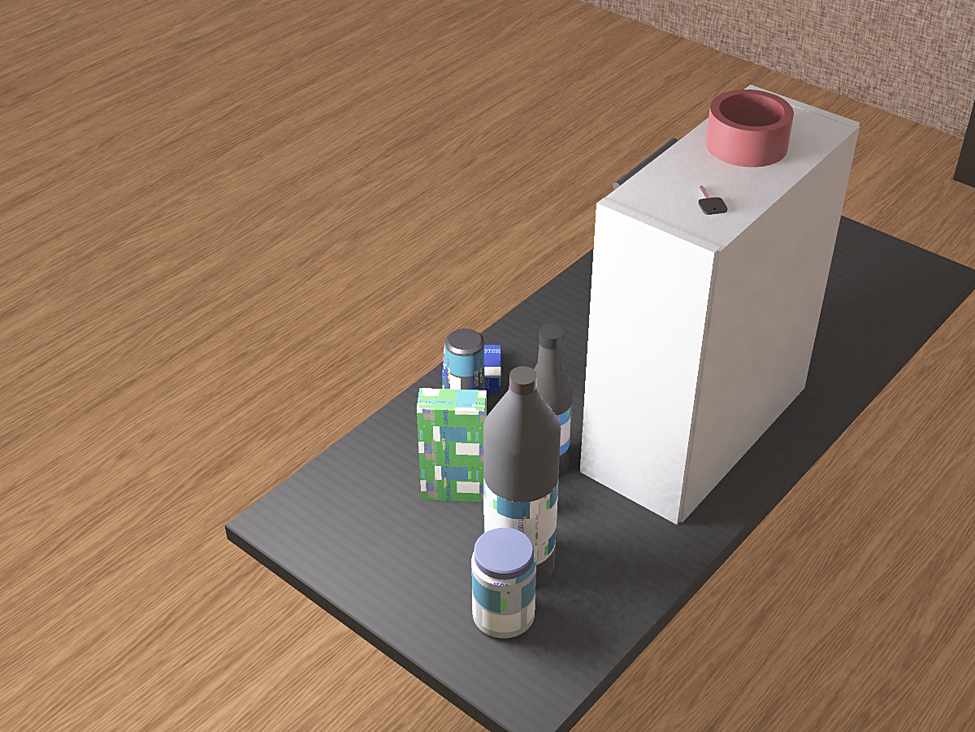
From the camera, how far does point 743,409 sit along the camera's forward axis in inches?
66.24

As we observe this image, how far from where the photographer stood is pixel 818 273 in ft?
5.569

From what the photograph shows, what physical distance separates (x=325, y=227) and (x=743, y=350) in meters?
2.336

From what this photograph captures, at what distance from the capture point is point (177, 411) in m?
3.166

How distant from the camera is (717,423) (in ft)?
5.320

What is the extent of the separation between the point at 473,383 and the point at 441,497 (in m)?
0.167

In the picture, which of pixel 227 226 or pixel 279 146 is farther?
pixel 279 146

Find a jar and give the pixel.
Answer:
(504, 582)

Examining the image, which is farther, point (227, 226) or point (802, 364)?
point (227, 226)

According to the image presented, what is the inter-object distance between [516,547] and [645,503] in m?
0.271

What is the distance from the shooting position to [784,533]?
9.388ft

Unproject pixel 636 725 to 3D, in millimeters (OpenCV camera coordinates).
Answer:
(287, 690, 2493)

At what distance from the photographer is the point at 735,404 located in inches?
64.86

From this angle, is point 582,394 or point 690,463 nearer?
point 690,463

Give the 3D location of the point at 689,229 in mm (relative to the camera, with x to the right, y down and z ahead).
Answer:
(221, -149, 1421)

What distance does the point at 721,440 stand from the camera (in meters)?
1.660

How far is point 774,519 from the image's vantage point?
2.893 meters

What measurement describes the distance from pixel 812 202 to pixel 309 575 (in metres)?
0.766
